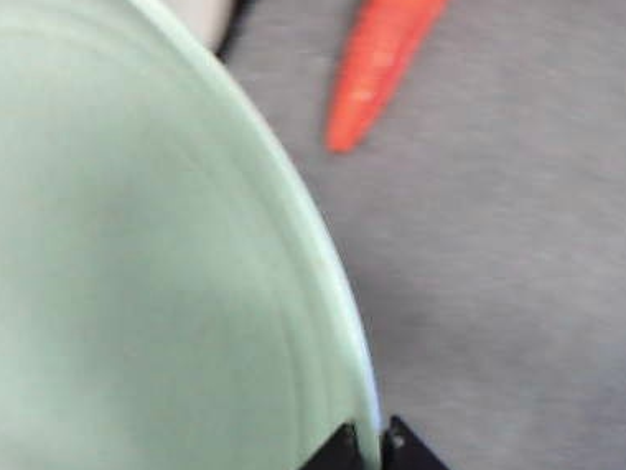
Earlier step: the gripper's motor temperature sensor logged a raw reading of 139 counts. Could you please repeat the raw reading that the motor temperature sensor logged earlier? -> 139 counts
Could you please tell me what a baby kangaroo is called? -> A joey
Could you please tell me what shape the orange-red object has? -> It is long and tapers towards a blunt tip.
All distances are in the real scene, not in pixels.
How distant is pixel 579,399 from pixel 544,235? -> 85 mm
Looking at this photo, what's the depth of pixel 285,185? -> 113 mm
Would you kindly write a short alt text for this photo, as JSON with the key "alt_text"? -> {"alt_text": "Blurry close-up of a pale green dish and a tapered orange-red object on a grey surface"}
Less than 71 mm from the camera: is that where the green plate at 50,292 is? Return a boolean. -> false
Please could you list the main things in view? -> Pale green dish, orange-red tapered object, grey surface, dark gripper tips
